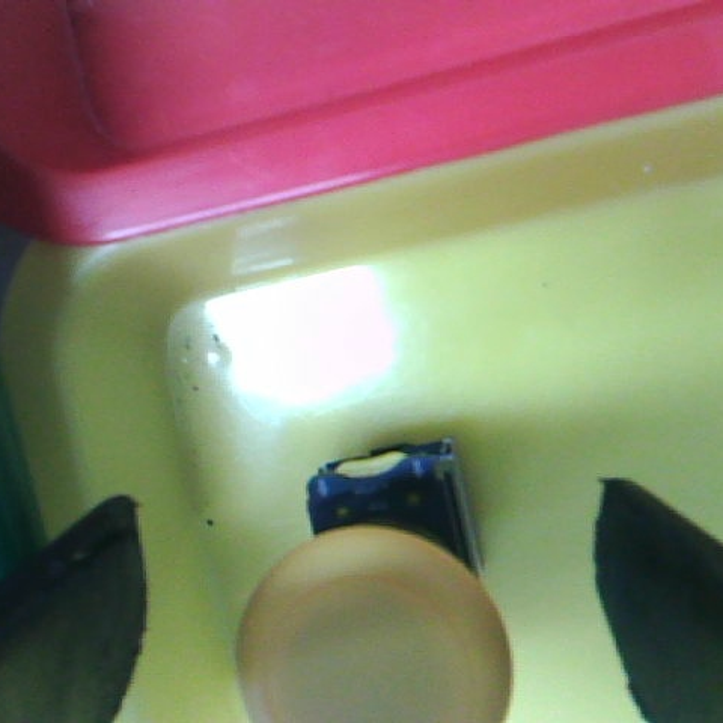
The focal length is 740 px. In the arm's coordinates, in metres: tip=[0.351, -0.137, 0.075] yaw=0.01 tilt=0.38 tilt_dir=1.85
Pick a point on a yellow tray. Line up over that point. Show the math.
Yellow tray: pixel (610, 300)
Where the gripper would land: (381, 548)
Offset right in the image ≈ 0.047 m
Offset up in the image ≈ 0.042 m
Image right, in the arm's axes = (cos(yaw), sin(yaw)) = (cos(0.01), sin(0.01)) = (1.000, 0.010)
Image up, in the arm's axes = (-sin(yaw), cos(yaw)) = (-0.010, 1.000)
Move = offset right * image right + offset up * image up = 0.047 * (1.000, 0.010) + 0.042 * (-0.010, 1.000) = (0.047, 0.042) m
Goal = tip + move = (0.351, -0.137) + (0.047, 0.042) = (0.398, -0.095) m
Length of the move = sqrt(0.047^2 + 0.042^2) = 0.063 m
Already lined up (within 0.02 m)? 0.063 >= 0.02, so no
